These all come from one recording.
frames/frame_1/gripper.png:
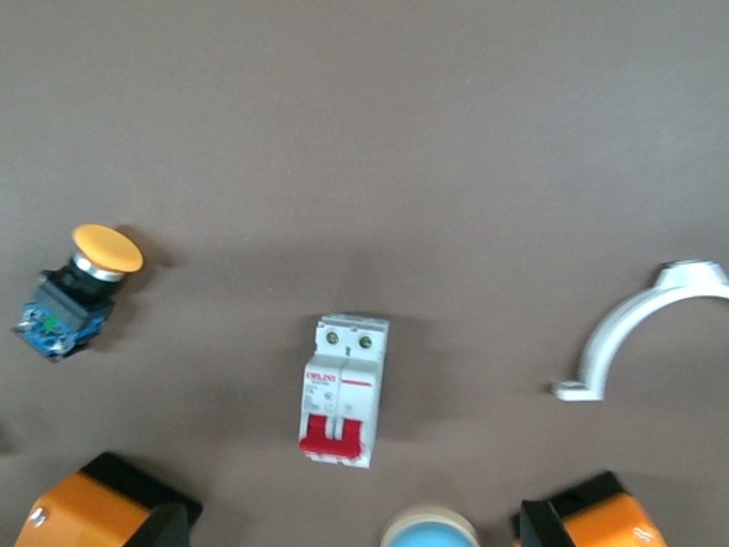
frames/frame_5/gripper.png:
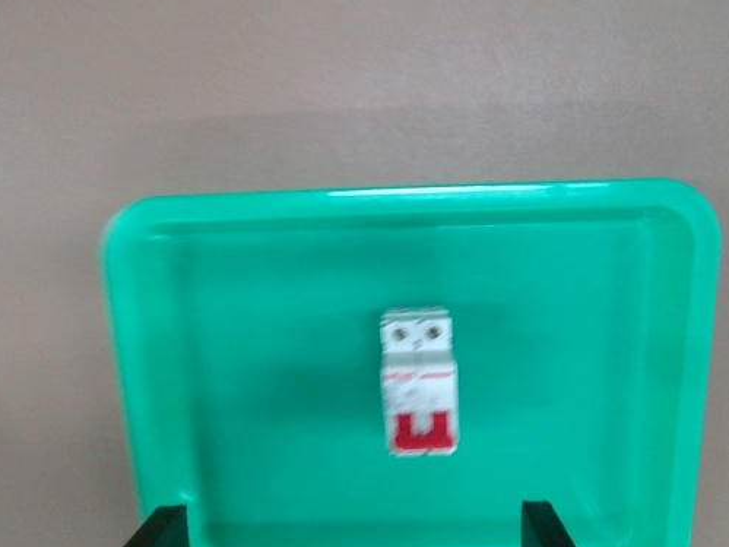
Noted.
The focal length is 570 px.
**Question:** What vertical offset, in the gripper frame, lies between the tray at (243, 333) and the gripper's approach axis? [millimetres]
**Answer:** 22 up

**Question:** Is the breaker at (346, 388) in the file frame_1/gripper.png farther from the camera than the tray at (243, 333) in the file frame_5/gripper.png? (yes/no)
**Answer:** No.

